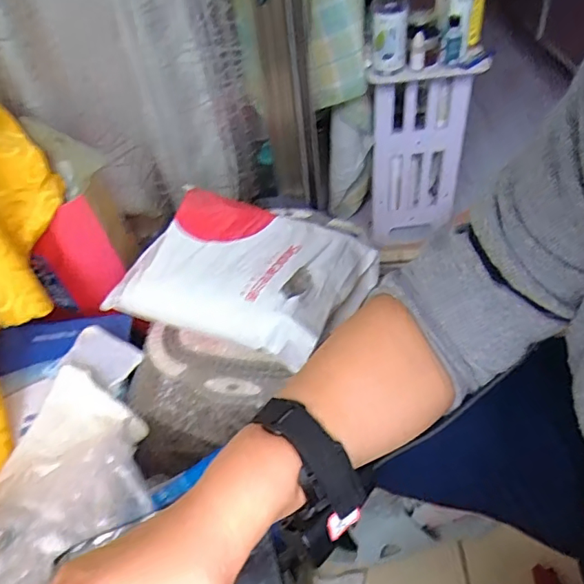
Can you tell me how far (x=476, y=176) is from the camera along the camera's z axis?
3.749 feet

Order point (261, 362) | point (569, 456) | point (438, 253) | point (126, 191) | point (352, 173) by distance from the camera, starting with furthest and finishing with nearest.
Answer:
point (352, 173) > point (126, 191) > point (261, 362) > point (569, 456) > point (438, 253)

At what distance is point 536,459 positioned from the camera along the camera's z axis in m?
0.469

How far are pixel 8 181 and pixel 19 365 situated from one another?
0.891 feet

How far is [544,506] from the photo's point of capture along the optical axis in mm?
478

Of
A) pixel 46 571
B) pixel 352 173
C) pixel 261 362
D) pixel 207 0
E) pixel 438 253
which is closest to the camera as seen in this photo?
pixel 438 253

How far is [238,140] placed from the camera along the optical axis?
1017mm

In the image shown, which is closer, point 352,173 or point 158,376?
point 158,376

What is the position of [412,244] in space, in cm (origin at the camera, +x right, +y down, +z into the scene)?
(26.2, -10.4, 111.0)

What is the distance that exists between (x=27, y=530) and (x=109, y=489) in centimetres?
8.6

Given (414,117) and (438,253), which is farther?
(414,117)

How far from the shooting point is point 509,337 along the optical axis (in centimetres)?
33.3

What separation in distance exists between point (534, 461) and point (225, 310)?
376 mm

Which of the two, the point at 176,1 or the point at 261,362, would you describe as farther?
the point at 176,1

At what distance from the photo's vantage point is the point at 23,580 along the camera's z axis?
50.6 centimetres

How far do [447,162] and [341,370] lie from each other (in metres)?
0.859

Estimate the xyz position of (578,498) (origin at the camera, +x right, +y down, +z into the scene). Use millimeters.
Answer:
(265, 192, 474)

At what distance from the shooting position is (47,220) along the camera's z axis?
0.719 m

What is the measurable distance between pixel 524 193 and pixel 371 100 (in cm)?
75.0

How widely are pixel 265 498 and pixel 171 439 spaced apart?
48.7 centimetres

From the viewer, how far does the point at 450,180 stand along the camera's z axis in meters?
1.090

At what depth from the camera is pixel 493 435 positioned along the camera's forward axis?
460 millimetres

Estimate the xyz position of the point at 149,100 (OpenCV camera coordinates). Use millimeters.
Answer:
(-245, -329, 879)
